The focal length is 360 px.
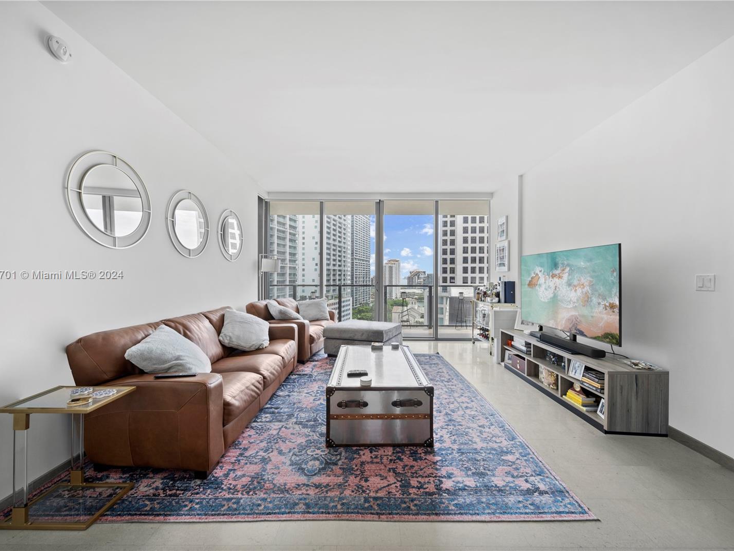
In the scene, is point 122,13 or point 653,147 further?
point 653,147

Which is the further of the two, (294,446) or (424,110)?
(424,110)

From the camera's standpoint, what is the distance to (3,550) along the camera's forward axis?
5.19 feet

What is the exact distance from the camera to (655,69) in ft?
8.51

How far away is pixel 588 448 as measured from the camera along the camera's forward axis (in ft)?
8.17

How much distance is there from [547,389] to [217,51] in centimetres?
402

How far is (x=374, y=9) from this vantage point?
2.05 m

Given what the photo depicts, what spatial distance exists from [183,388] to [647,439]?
3.25m

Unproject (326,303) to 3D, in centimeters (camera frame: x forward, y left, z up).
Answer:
(617, 70, -48)

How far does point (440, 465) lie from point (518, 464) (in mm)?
496

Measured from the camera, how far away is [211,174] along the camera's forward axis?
169 inches

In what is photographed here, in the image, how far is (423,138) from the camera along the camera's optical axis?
4017mm

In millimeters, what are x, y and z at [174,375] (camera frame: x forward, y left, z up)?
(2250, 1200, -620)

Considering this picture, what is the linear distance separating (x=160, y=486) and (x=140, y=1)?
2.71 metres

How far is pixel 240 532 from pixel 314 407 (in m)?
1.52

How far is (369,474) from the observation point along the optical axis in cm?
214

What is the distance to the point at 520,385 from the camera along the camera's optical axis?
3.92 metres

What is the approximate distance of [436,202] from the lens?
676 cm

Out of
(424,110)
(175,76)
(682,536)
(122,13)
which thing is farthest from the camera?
(424,110)

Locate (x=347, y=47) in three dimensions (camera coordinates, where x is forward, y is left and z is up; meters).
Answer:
(2.39, 0.13, 1.52)

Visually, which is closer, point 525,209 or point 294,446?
point 294,446

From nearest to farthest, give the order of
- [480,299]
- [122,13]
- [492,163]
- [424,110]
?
[122,13]
[424,110]
[492,163]
[480,299]

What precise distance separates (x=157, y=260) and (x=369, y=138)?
8.11 feet
